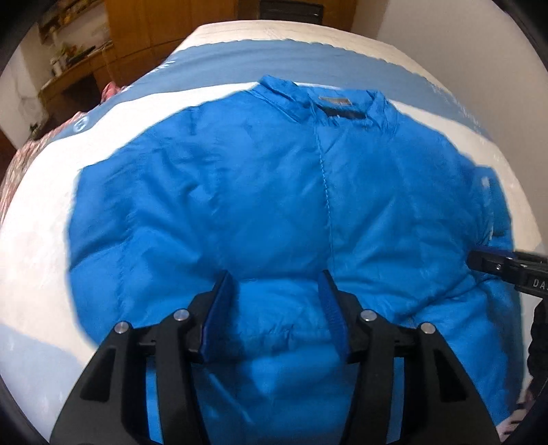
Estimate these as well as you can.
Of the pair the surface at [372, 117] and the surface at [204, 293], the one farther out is the surface at [372, 117].
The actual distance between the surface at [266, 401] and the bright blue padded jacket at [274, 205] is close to 11.6 centimeters.
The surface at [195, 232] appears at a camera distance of 12.1 centimeters.
